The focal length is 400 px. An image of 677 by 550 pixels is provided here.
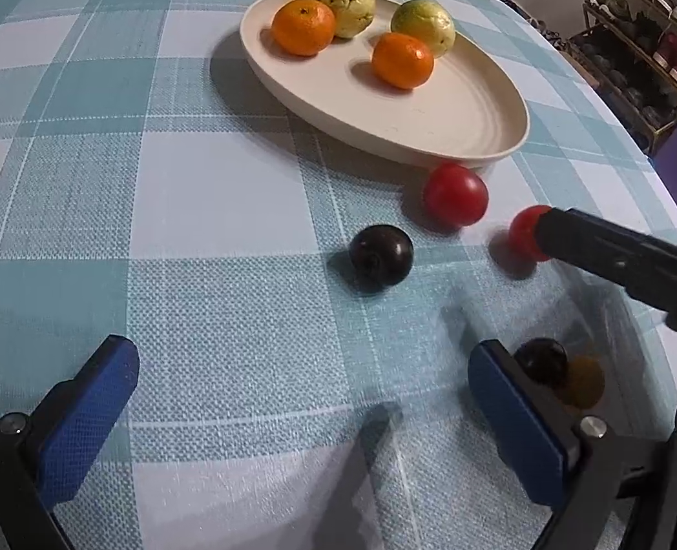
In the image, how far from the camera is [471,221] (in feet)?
0.660

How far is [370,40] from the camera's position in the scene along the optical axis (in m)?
0.294

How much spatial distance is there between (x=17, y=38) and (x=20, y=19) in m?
0.042

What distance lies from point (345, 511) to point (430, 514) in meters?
0.036

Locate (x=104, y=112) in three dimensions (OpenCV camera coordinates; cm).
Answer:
(-13.5, -9.1, 18.6)

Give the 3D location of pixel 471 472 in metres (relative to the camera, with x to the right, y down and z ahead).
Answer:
(0.058, 0.087, 0.151)

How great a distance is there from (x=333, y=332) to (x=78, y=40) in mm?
280

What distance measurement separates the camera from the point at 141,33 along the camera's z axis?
0.764 ft

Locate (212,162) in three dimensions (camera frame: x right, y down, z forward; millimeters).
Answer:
(-64, -57, 190)

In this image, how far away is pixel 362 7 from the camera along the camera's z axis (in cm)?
25.0

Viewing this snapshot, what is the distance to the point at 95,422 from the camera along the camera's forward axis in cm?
8.2

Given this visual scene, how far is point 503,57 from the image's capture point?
1.255 feet

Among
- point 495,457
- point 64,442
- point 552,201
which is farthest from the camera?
point 552,201

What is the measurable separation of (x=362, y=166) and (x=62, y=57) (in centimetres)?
22.9

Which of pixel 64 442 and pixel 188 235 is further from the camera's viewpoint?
pixel 188 235

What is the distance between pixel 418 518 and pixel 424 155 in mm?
170

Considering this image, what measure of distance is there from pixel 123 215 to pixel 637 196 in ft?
1.461

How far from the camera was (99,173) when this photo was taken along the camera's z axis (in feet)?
0.549

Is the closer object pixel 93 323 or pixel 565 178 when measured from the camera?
pixel 93 323

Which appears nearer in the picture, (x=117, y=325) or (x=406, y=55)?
(x=117, y=325)

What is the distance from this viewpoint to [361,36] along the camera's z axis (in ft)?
0.964

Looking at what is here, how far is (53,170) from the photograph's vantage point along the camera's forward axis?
0.522 feet

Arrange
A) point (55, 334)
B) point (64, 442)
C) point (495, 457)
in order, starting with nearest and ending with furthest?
point (64, 442) → point (55, 334) → point (495, 457)
